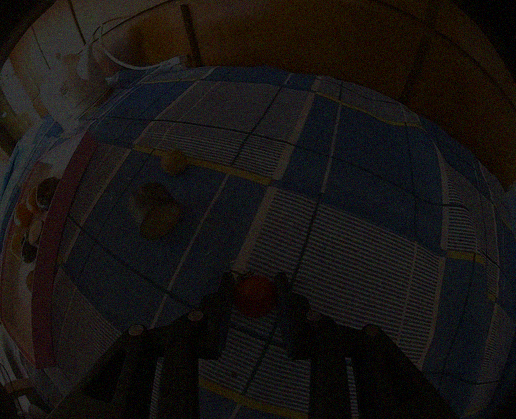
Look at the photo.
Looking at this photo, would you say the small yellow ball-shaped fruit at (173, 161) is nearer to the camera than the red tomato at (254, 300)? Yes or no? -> No
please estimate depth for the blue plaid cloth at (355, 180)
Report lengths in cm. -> Around 15.3 cm.
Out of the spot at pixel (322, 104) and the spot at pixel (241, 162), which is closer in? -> The spot at pixel (241, 162) is the nearer one.
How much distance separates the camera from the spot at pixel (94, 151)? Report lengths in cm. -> Approximately 19.7 cm.
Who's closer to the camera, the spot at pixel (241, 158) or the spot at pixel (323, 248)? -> The spot at pixel (323, 248), by the look of it.
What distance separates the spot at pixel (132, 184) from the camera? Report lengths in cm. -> About 16.8 cm.
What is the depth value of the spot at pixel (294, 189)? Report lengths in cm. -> I'd say 15.2 cm.
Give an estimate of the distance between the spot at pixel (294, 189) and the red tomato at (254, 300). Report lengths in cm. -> Approximately 9.0 cm.
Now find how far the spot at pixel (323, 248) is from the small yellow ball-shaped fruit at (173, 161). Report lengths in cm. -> About 14.0 cm apart.
